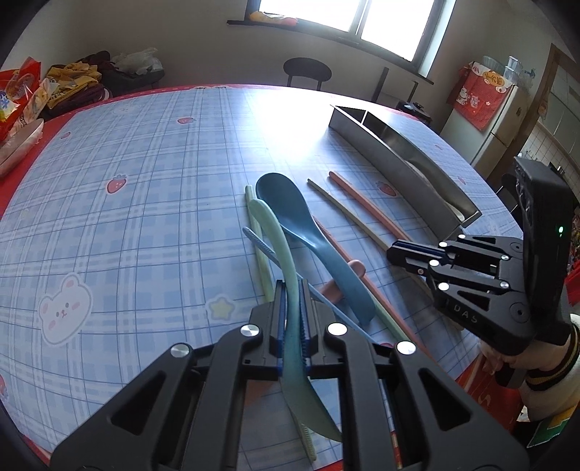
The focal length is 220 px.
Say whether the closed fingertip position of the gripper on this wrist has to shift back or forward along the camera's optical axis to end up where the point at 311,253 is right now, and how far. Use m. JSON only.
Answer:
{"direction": "forward", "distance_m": 0.049}

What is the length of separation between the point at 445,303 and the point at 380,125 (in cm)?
34.3

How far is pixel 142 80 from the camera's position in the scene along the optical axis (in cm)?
60.2

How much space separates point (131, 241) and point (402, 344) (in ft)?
0.63

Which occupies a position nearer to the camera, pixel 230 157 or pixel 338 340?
pixel 338 340

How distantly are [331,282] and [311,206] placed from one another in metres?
0.09

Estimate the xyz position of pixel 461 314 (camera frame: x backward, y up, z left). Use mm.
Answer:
(-103, -52, -108)

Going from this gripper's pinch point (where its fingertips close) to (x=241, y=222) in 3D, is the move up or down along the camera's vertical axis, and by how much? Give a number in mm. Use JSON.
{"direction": "up", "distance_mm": 44}

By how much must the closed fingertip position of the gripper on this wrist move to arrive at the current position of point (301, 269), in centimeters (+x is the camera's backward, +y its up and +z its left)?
(-3.9, 0.7, -0.9)

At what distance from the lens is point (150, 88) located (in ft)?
2.47

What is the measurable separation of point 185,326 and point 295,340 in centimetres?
7.8

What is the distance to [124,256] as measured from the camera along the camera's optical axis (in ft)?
0.46

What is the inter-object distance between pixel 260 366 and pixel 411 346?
0.05 meters

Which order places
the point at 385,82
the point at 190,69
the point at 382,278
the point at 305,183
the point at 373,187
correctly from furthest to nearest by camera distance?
the point at 385,82 → the point at 190,69 → the point at 373,187 → the point at 305,183 → the point at 382,278

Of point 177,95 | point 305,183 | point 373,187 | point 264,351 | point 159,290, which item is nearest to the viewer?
point 264,351

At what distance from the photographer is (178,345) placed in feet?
0.22

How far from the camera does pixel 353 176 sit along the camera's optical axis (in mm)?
268

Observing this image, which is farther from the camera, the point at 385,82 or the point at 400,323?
the point at 385,82

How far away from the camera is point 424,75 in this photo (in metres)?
1.21

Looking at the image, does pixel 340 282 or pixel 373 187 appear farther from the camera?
pixel 373 187

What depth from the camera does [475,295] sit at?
10.5 centimetres

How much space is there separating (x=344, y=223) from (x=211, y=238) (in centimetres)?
12.3

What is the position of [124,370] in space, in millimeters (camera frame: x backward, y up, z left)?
(-91, -87, 104)

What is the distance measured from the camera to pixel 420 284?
0.18 m

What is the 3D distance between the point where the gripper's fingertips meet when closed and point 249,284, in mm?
36

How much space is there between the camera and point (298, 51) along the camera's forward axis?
936 millimetres

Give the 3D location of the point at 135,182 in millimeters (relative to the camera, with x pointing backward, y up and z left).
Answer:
(-189, 53, 162)
